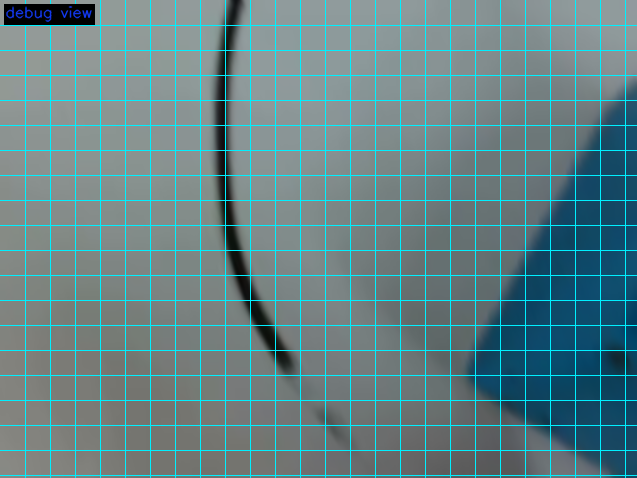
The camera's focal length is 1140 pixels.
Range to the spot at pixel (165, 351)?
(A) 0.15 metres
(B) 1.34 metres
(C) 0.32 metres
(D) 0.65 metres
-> A
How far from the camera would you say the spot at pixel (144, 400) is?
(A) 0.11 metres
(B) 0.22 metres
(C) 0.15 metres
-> C
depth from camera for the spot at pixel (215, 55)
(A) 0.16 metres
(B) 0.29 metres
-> A
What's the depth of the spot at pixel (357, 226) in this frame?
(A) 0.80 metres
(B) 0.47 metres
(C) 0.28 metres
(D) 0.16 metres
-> D
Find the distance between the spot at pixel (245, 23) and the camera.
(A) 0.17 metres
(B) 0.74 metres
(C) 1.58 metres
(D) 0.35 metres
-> A
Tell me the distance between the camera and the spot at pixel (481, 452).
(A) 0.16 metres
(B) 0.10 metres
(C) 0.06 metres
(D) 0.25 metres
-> A
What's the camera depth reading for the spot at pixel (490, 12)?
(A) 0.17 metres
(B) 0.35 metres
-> A
